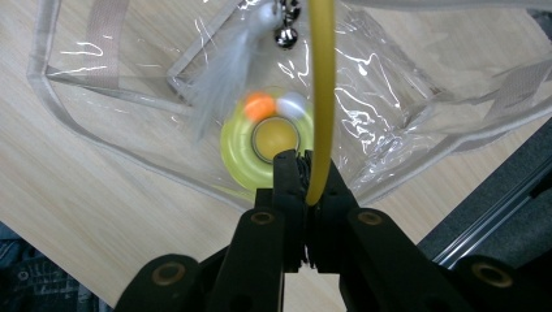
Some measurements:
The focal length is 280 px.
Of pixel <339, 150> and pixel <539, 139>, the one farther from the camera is pixel <539, 139>.
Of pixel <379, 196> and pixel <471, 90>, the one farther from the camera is pixel <471, 90>.
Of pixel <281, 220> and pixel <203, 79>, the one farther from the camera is pixel <203, 79>.
